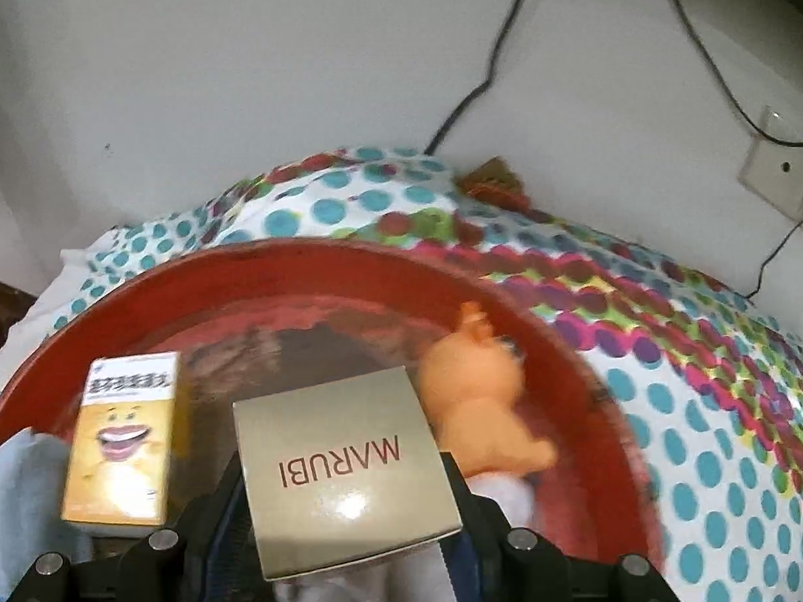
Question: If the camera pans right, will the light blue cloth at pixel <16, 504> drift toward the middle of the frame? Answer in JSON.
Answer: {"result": "no"}

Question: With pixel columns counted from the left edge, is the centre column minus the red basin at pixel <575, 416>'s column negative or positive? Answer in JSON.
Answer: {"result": "negative"}

